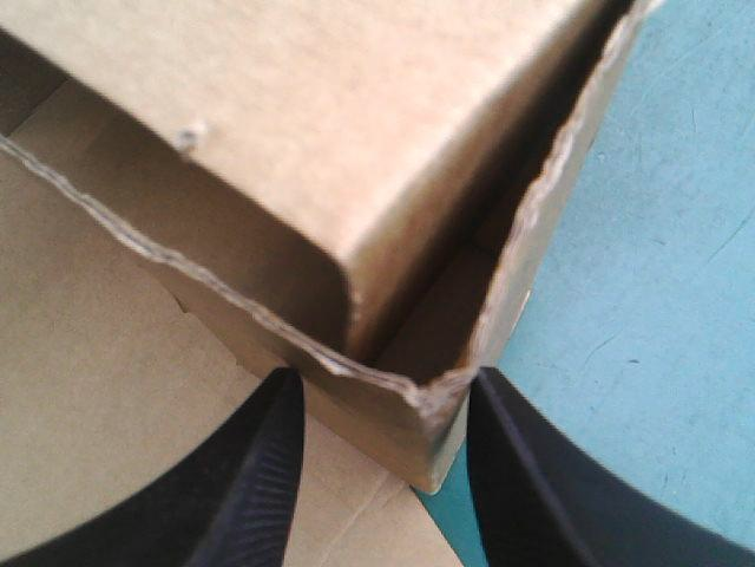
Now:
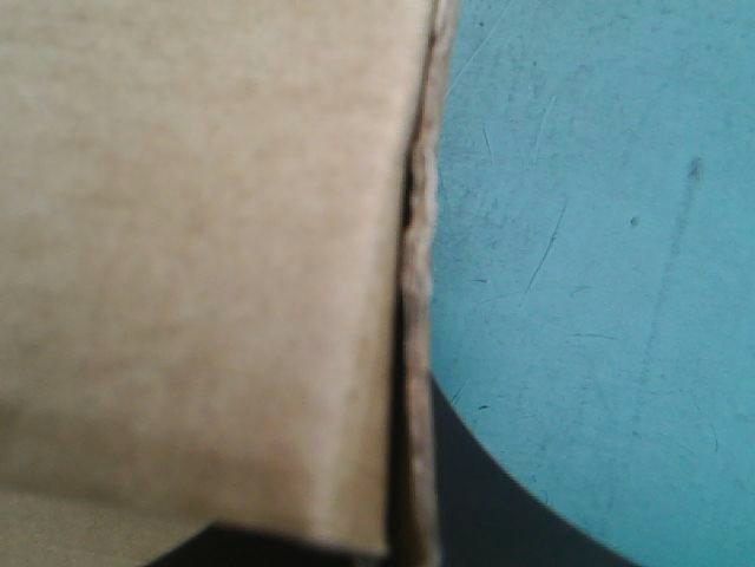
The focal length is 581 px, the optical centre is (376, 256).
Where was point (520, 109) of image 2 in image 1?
[734, 101]
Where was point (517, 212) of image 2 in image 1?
[711, 188]
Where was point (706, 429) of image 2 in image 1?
out of view
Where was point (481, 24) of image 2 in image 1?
[709, 24]
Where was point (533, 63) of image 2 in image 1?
[754, 66]
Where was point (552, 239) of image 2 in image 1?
[744, 222]
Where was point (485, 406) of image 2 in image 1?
[636, 361]
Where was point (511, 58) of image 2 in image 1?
[732, 58]
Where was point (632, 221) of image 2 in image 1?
out of view
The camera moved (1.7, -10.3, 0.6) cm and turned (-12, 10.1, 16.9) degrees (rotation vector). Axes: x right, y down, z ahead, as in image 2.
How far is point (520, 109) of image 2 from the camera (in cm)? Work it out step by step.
Same point in image 1: (734, 101)
Lens distortion: small
With the camera's turn undone = (734, 101) rotated by (12, -10.1, -16.9) degrees = (556, -106)
Shift in y = -106 - 109 = -215 px
Pixels from centre = -106 - 256 = -362 px
Depth = (focal length × move down - pixels from centre × move ahead) / shift = (581 × (-10.3) - (-362) × 0.6) / (-215) = (-5984.3 - (-217.2)) / (-215) = -5767.1 / (-215) = 26.8 cm
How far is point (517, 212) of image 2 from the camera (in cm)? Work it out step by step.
Same point in image 1: (711, 188)
Lens distortion: small
With the camera's turn undone = (711, 188) rotated by (12, -10.1, -16.9) degrees = (553, -9)
Shift in y = -9 - 212 = -221 px
Pixels from centre = -9 - 256 = -265 px
Depth = (focal length × move down - pixels from centre × move ahead) / shift = (581 × (-10.3) - (-265) × 0.6) / (-221) = (-5984.3 - (-159)) / (-221) = -5825.3 / (-221) = 26.4 cm
